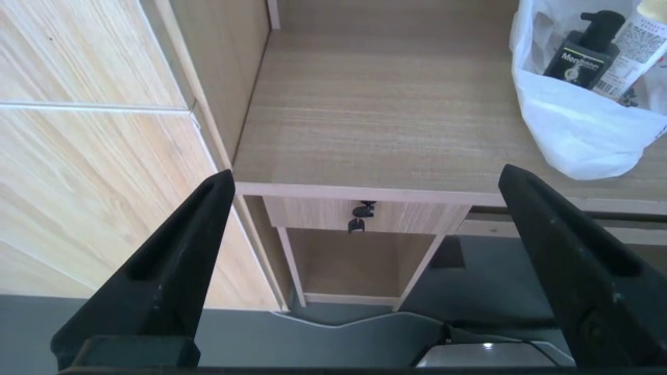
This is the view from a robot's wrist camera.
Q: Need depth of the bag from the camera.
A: The bag sits about 38.9 centimeters away.
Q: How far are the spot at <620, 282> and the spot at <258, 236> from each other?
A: About 54.1 centimeters, straight-line.
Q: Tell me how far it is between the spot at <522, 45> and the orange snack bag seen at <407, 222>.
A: I don't see an orange snack bag.
